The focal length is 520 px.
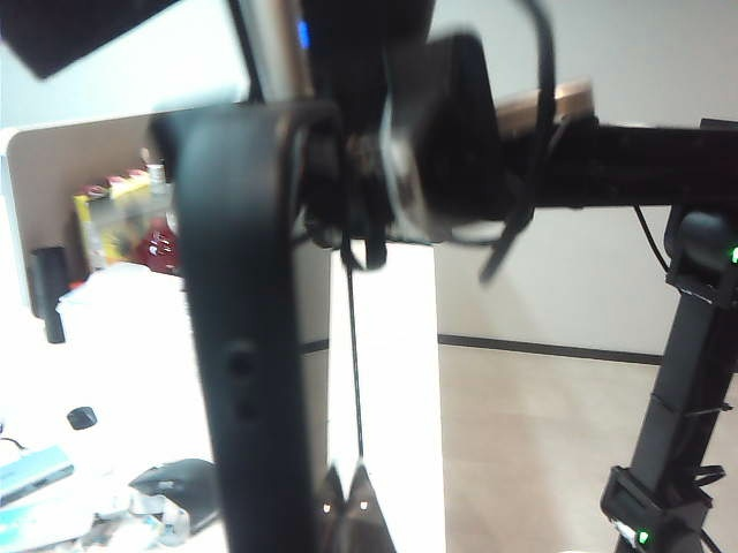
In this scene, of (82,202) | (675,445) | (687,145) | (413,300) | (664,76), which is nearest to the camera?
(687,145)

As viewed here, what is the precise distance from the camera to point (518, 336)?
2.54m

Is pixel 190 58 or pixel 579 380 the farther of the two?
pixel 579 380

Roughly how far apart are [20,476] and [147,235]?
1.635ft

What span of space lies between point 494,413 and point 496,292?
2.001 ft

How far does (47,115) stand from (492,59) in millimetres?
1897

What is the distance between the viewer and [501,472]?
5.774 ft

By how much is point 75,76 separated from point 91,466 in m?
2.12

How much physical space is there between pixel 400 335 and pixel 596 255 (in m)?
1.61

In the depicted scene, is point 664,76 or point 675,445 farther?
point 664,76

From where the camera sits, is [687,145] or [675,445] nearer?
[687,145]

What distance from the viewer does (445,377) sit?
7.525ft

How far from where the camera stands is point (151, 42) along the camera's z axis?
6.838 ft

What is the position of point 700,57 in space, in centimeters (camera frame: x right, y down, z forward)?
(115.2, -79.2, 187.9)

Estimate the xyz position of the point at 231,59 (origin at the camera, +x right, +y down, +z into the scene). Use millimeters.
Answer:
(-584, -866, 2082)

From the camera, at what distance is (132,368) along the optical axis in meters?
0.81

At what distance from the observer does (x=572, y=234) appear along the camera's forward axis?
7.562 ft

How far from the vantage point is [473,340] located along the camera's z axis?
8.398 ft

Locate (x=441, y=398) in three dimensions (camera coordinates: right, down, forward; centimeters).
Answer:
(25.5, 49.4, 214.6)

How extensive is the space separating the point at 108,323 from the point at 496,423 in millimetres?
1572

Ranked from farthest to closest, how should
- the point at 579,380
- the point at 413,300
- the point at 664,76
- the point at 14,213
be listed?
the point at 579,380
the point at 664,76
the point at 413,300
the point at 14,213

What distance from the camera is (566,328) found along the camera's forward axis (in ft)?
8.15

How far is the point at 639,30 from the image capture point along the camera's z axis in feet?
6.15
